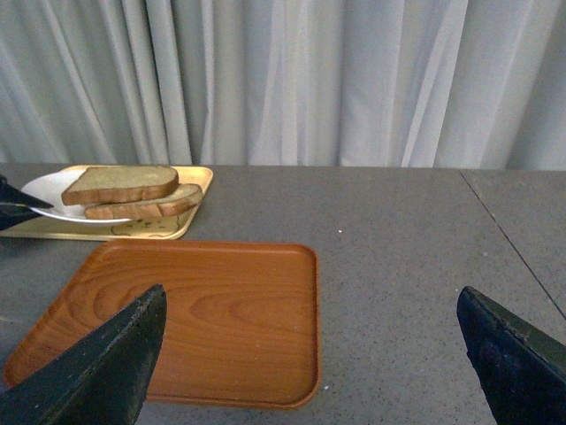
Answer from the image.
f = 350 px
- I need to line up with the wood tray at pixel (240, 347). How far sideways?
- Left: 5.2 cm
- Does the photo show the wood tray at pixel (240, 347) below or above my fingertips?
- Below
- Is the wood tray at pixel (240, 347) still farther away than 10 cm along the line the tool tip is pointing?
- Yes
